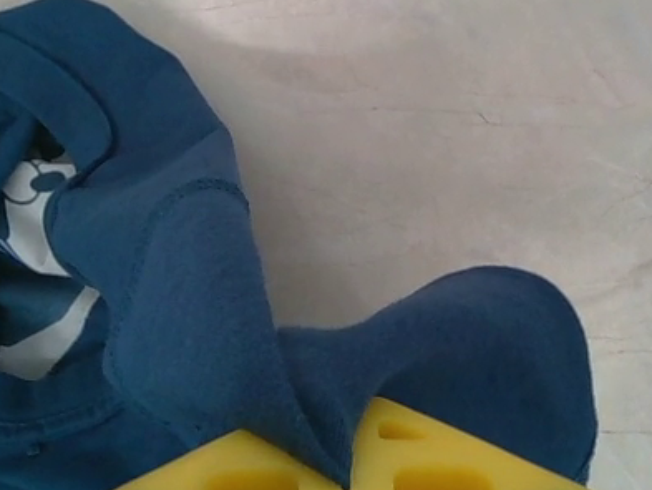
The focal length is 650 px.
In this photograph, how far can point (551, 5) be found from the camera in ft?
0.942

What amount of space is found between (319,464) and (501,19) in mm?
263

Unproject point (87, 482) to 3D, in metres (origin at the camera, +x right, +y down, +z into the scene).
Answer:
(-0.092, 0.091, 0.261)

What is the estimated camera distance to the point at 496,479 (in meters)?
0.070

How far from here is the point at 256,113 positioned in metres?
0.298

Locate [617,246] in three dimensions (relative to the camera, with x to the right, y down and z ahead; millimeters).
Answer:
(122, 0, 270)

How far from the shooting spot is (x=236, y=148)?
0.296 metres

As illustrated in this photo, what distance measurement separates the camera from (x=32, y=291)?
0.944ft

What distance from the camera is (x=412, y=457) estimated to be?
7.4 cm

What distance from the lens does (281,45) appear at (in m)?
0.301

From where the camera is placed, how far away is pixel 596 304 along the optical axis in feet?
0.881

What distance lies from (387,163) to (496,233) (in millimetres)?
56

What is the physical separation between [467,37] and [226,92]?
11.4cm

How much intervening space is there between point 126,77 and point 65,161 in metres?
0.047

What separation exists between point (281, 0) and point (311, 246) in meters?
0.119

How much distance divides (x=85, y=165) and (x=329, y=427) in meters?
0.221

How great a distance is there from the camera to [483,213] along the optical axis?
0.915 feet

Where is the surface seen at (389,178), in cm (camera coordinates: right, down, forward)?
(2.8, -3.0, 28.6)
